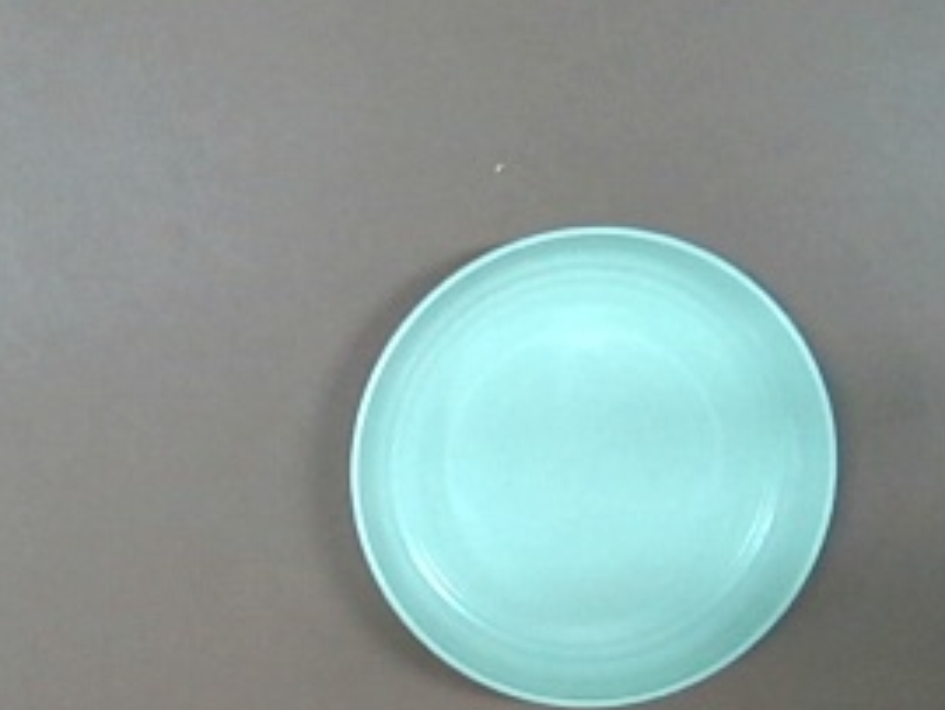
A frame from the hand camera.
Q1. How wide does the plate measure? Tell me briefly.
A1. 187 mm wide.

